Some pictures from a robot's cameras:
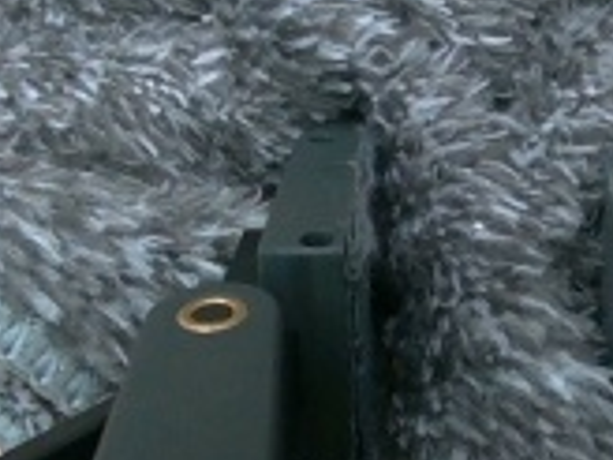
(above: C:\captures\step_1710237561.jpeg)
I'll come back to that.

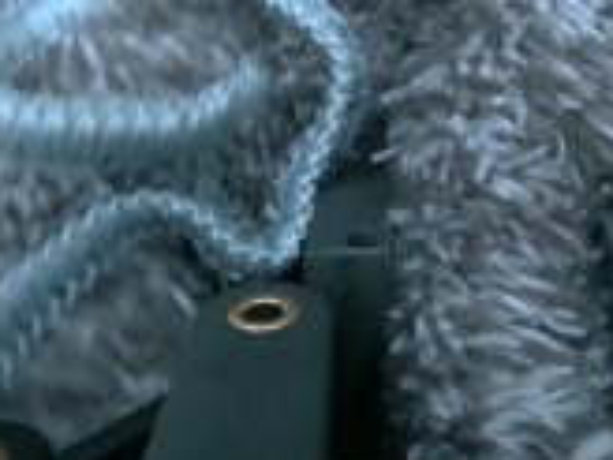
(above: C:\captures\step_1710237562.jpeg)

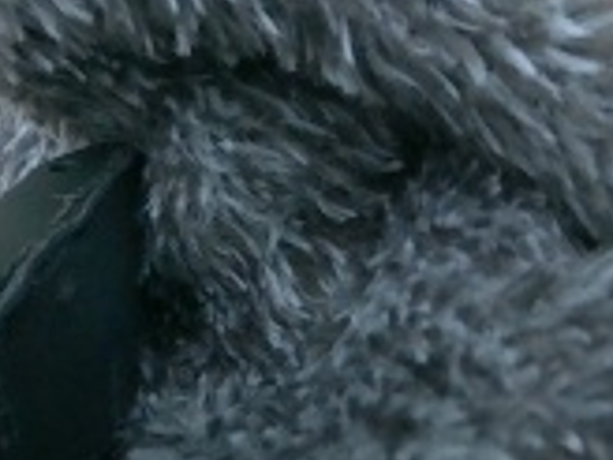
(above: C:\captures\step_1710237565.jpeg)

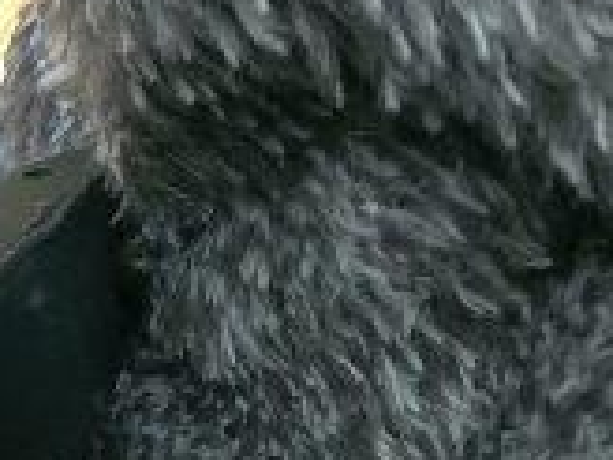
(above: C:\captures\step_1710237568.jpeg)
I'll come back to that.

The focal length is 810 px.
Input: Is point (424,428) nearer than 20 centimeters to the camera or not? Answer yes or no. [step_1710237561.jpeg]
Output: yes
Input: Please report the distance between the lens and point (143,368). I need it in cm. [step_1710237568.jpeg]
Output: Point (143,368) sits about 8.6 centimeters away.
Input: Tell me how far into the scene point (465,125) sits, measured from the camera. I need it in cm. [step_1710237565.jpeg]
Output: About 8.0 centimeters from the camera.
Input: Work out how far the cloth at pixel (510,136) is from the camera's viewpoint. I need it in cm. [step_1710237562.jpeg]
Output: Depth: 8.3 centimeters.
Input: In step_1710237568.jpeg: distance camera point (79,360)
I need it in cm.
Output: 8.0 centimeters or so.
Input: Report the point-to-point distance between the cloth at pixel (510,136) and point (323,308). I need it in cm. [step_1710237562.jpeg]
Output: Close to 2.7 centimeters.
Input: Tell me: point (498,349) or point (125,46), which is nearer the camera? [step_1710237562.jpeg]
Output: Point (498,349) sits closer.
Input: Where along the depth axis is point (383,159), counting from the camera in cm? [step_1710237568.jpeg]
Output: About 6.8 centimeters from the camera.
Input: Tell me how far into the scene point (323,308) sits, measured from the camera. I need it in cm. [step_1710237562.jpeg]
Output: Point (323,308) sits about 7.7 centimeters away.
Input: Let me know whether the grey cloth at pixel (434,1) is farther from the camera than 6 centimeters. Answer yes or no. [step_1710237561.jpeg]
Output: yes
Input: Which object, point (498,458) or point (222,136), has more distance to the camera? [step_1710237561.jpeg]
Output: That's point (222,136).
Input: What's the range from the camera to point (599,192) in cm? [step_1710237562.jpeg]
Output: It's roughly 8.5 centimeters from the lens.
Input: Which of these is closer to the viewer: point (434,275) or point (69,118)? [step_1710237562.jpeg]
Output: That's point (434,275).
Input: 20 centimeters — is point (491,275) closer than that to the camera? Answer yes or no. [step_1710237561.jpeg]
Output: yes
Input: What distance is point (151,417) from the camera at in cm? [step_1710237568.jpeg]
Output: It's 8.2 centimeters away.
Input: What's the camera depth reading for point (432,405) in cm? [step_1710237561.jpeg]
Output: About 9.0 centimeters from the camera.
